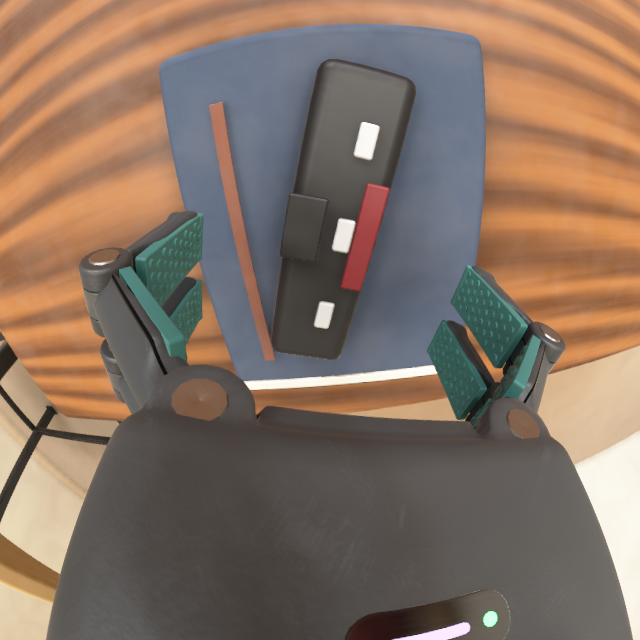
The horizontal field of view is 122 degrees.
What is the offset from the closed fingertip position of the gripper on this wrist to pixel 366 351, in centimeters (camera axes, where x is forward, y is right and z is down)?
(9.7, 3.1, 3.7)

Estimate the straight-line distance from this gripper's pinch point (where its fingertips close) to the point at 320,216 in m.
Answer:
0.041

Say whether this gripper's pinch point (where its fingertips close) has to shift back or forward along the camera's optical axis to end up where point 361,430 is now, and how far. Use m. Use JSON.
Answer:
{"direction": "back", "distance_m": 0.084}

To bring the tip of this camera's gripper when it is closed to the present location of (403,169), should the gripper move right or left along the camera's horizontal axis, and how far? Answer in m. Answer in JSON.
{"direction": "right", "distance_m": 0.042}

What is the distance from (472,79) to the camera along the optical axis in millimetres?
116

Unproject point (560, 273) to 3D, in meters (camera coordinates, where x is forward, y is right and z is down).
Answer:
(0.216, 0.224, -0.043)

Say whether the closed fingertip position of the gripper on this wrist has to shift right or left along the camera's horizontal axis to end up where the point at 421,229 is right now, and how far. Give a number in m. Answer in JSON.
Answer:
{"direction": "right", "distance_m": 0.057}

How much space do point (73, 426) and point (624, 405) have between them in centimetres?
328.6

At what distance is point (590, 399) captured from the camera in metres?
1.077

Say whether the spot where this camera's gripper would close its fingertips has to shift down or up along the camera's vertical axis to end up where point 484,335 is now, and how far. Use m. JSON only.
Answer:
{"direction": "down", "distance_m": 0.019}

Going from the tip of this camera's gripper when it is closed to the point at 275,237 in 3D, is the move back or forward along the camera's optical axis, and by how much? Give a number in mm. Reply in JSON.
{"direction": "forward", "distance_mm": 46}

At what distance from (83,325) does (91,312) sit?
0.254 m

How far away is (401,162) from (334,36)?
0.082 metres

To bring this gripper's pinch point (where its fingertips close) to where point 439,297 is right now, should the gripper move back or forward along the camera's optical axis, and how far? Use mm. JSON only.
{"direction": "forward", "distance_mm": 71}

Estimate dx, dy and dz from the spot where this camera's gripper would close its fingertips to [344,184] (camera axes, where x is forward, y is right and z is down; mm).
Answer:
(8, 7, -53)

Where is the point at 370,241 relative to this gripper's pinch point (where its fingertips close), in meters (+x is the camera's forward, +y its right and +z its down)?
(0.023, 0.022, -0.027)

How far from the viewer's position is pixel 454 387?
4.62 inches

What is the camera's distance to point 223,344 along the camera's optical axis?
0.257m

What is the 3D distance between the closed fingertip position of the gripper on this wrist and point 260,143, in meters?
0.092

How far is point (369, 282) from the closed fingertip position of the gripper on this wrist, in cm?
7.1
